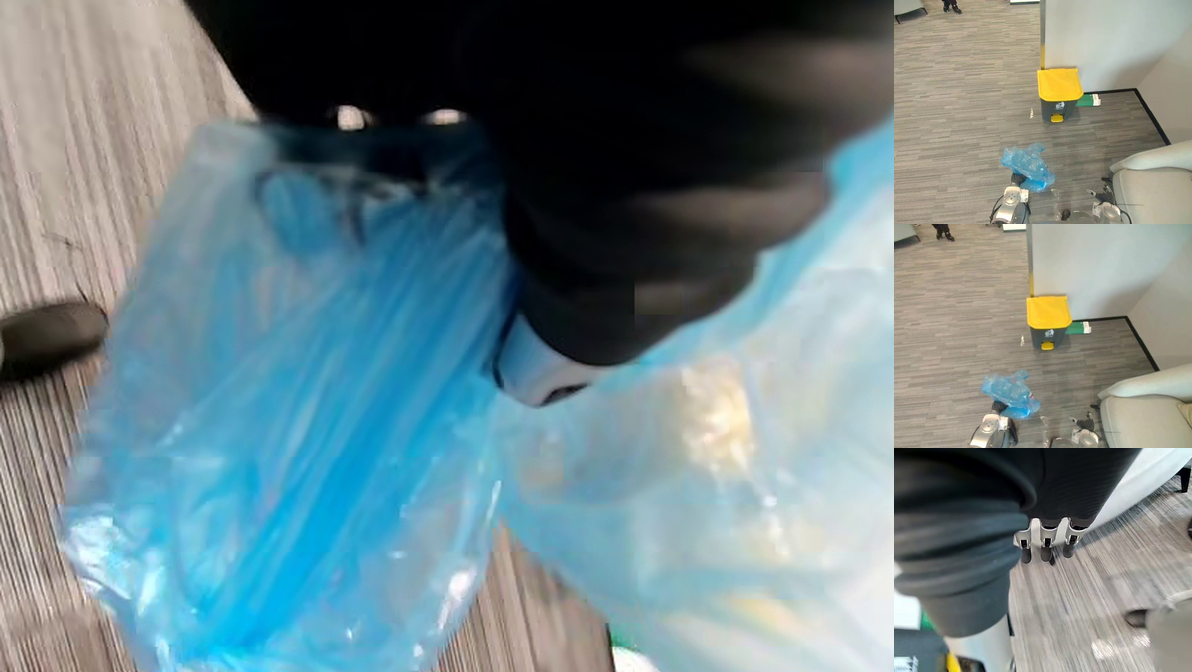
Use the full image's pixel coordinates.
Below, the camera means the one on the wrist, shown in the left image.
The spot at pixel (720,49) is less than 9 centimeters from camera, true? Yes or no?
yes
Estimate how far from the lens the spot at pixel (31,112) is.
About 50.5 centimeters from the camera.
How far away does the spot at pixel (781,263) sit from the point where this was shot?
About 16.0 centimeters from the camera.
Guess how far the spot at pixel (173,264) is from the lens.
Close to 11.4 centimeters.
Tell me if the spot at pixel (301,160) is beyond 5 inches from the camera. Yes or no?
no
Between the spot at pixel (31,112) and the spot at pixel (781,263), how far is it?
Roughly 70.4 centimeters.
